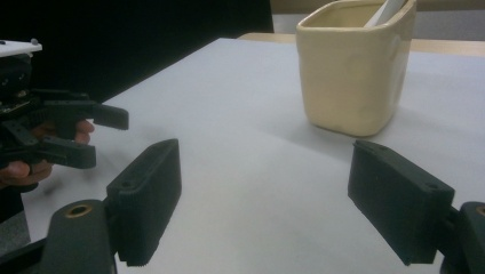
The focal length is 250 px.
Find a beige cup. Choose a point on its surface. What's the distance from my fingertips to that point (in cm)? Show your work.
Where the fingertips would meet: pixel (261, 151), depth ≈ 11.2 cm
Beige cup: pixel (354, 55), depth ≈ 19.8 cm
Ahead = object depth - fingertip depth = 19.8 - 11.2 = 8.6 cm
Right of the fingertips ≈ 8.1 cm
Down from the fingertips ≈ -7.2 cm
Straight-line distance = √(ahead² + right² + down²) = √(8.6² + 8.1² + (-7.2)²) = 13.8 cm
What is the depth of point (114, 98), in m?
0.495
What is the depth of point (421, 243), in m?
0.068
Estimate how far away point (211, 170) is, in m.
0.271
